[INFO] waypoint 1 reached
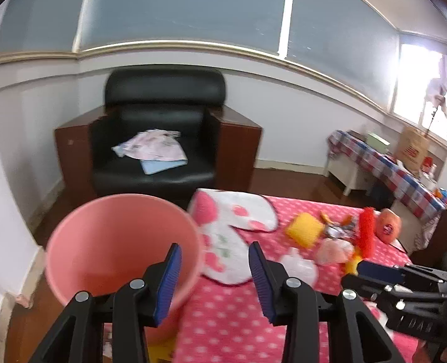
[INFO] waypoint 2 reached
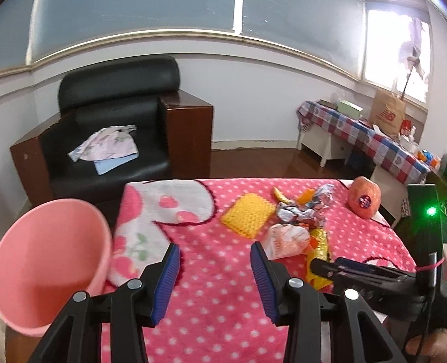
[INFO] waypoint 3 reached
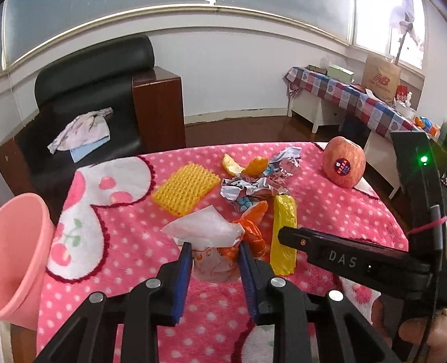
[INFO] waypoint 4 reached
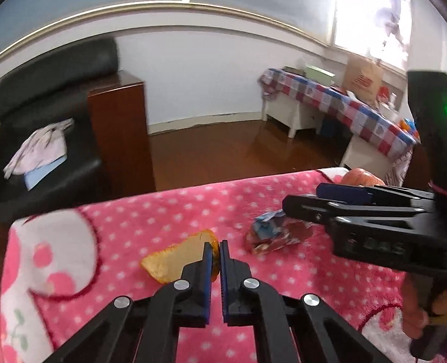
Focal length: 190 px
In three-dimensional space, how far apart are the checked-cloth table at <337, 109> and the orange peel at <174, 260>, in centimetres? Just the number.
136.2
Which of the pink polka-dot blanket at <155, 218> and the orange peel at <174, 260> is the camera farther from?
pink polka-dot blanket
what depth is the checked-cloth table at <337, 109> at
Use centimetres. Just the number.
107.8
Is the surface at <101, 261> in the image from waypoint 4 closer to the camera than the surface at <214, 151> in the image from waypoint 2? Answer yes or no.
Yes
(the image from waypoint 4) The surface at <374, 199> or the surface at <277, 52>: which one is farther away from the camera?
surface at <277, 52>
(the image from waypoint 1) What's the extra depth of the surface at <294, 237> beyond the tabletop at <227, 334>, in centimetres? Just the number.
14.9
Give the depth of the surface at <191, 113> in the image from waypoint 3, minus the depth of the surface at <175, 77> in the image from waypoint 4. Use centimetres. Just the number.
32.5
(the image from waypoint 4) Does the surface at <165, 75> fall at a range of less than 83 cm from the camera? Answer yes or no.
No
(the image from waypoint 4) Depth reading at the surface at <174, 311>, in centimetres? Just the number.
6.0
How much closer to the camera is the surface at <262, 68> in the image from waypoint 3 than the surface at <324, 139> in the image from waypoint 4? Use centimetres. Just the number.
29.9
